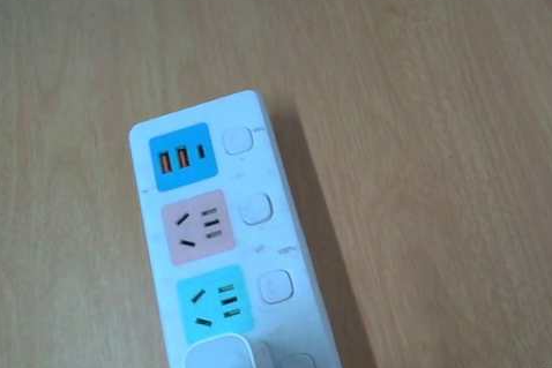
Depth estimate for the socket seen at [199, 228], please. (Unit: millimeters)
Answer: about 232 millimeters
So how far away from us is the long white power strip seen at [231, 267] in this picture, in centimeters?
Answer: about 22.5 centimeters
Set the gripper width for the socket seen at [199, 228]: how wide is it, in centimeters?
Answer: about 3.3 centimeters
